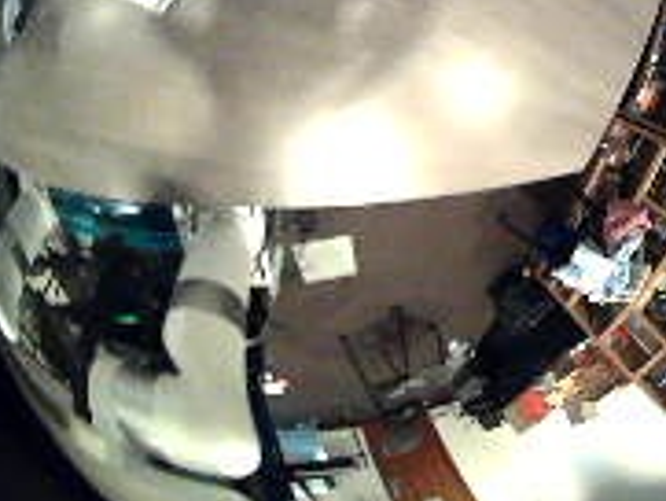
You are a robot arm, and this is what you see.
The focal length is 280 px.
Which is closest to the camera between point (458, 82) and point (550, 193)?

point (458, 82)

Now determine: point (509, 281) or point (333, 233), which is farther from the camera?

point (509, 281)

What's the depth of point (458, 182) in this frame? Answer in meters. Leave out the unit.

0.31

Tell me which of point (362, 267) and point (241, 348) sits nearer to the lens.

point (241, 348)

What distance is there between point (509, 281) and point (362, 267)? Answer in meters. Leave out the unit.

1.17

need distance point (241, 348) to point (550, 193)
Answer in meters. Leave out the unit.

1.82

